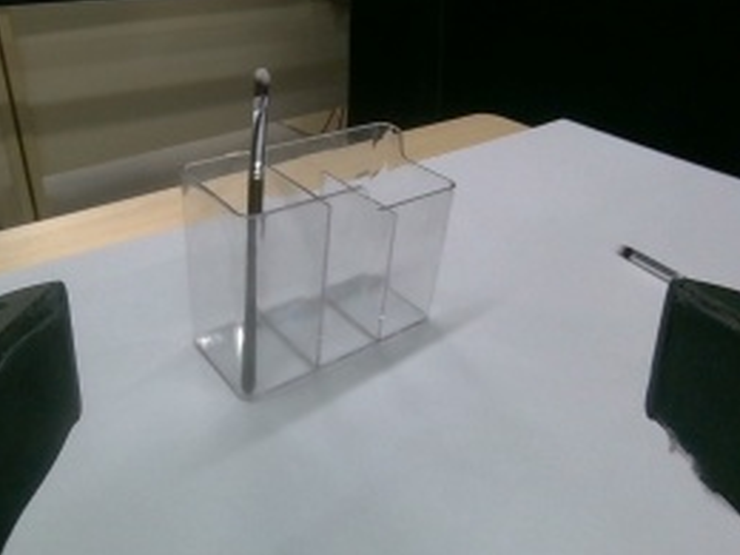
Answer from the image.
How far off is the spot at (149,476) from the spot at (445,69) (cm)? Return JSON. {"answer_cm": 146.1}
is the holder at (323,257) further away than 43 centimeters from cam
Return JSON. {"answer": false}
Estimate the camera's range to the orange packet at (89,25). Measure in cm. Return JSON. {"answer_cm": null}
